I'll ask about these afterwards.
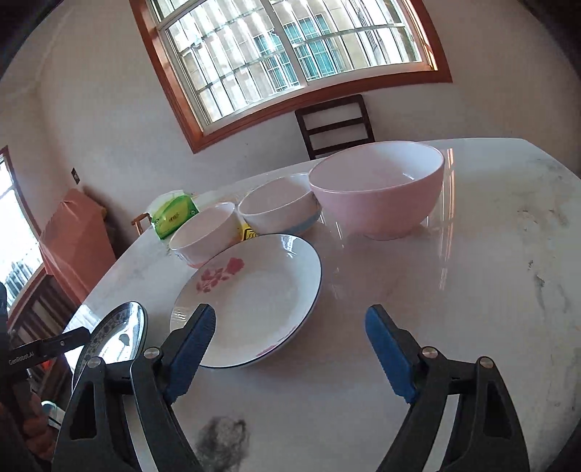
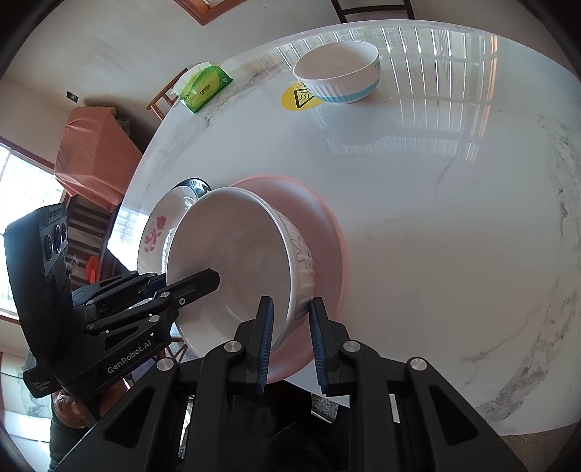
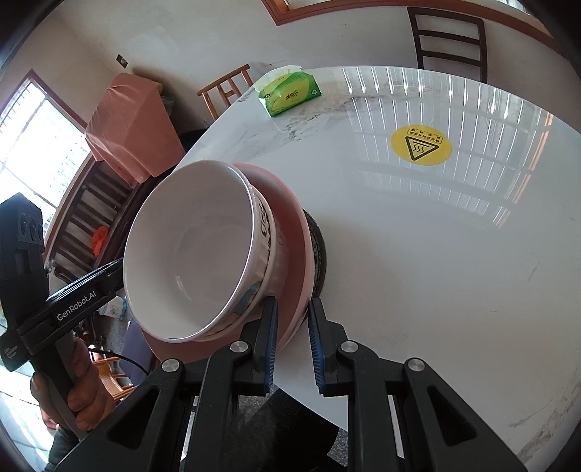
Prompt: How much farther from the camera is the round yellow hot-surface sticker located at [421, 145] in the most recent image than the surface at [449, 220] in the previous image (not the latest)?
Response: 0.106 meters

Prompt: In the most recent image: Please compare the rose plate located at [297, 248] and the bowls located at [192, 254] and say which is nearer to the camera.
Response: the rose plate

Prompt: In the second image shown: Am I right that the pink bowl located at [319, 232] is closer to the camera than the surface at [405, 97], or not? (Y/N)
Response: Y

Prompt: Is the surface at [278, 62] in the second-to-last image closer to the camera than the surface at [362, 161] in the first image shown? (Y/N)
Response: N

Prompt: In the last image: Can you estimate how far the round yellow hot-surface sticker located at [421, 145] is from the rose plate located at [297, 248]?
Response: 0.279 meters

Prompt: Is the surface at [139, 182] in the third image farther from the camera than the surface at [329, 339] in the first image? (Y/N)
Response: Y

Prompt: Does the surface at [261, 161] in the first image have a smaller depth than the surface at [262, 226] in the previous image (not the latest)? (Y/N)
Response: N

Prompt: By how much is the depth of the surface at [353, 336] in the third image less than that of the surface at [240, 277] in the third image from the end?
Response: 0.062 meters

